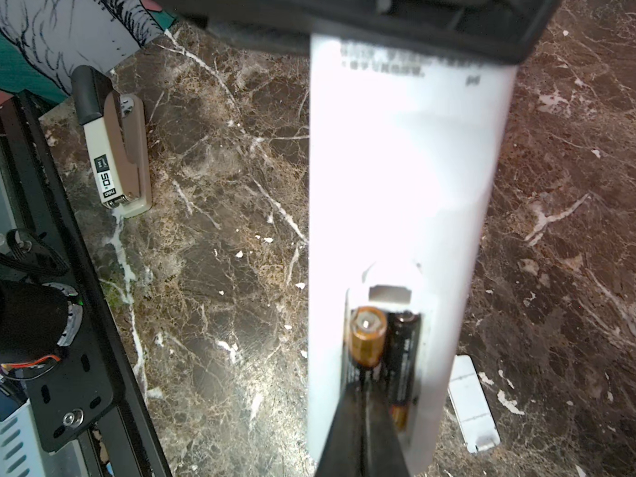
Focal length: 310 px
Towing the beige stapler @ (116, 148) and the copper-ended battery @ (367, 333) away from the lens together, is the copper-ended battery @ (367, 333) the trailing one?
yes
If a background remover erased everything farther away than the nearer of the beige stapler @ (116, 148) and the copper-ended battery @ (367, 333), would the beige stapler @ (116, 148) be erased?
yes
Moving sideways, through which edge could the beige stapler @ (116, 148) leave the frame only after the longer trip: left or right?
right
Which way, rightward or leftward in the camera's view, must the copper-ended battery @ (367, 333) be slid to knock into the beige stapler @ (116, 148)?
leftward
